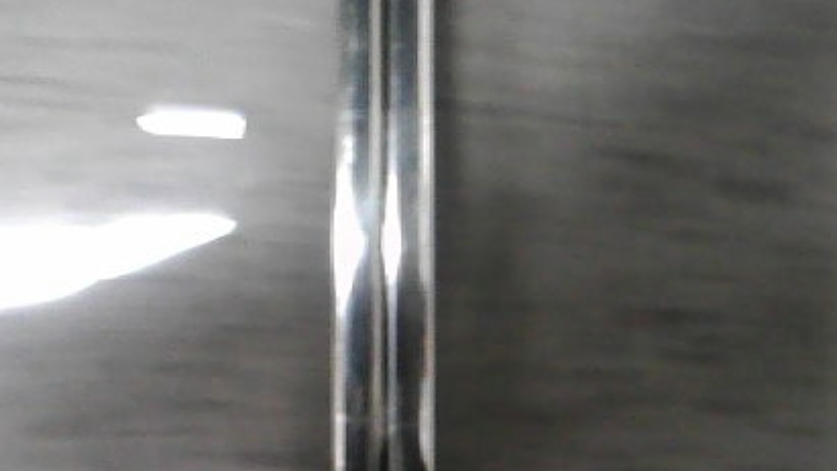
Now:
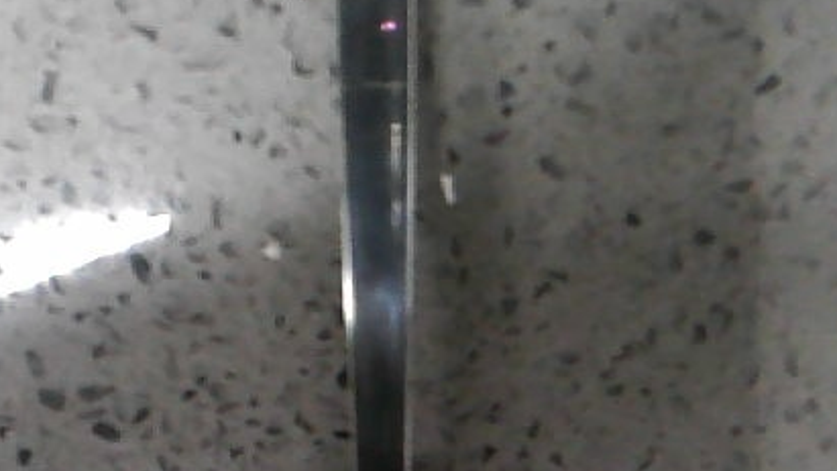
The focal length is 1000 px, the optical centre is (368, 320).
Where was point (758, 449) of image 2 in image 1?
out of view
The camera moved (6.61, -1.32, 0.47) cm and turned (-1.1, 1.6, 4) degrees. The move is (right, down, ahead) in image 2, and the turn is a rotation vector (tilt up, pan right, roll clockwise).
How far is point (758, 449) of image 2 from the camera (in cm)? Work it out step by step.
Same point in image 1: out of view, so can't triangulate
Estimated depth ≈ 12.4 cm
